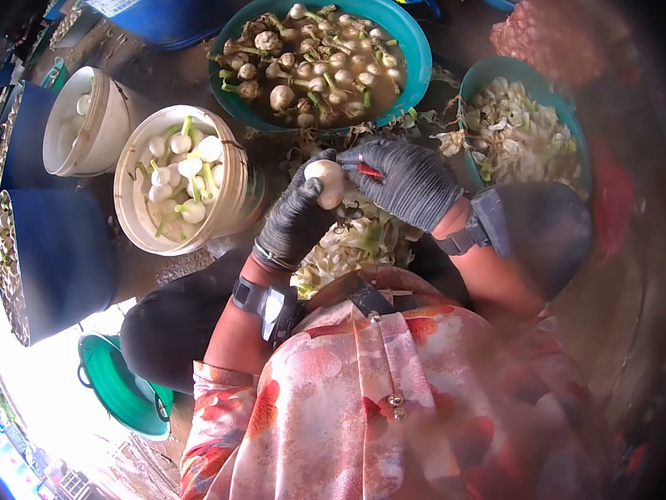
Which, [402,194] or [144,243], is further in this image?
[144,243]

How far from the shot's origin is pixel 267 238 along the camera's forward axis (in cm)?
29.2

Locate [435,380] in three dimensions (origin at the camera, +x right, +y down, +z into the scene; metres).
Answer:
(0.081, 0.101, 0.169)

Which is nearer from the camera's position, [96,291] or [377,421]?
[377,421]

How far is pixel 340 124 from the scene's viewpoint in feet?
1.85

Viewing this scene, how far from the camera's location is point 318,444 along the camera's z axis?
0.463 ft

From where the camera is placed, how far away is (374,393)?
16.5 centimetres

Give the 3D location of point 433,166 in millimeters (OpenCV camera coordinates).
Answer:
(107, -89, 247)

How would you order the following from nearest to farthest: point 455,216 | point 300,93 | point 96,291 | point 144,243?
point 455,216 < point 144,243 < point 300,93 < point 96,291

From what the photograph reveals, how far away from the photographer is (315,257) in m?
0.63

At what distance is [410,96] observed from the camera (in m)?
0.51

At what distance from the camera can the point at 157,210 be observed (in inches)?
19.65

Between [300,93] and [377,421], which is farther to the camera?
[300,93]

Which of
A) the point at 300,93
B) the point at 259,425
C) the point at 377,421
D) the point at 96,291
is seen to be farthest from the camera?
the point at 96,291

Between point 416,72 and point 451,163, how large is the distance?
27.4 centimetres

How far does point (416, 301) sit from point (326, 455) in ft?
0.66

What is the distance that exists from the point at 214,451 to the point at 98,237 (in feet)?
3.37

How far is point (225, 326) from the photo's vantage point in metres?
0.29

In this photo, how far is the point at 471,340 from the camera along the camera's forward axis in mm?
194

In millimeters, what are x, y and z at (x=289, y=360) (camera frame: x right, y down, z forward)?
(-39, 101, 216)

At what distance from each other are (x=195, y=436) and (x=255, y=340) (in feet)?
0.47

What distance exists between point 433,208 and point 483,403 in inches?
7.40

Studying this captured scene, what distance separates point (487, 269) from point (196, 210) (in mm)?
510
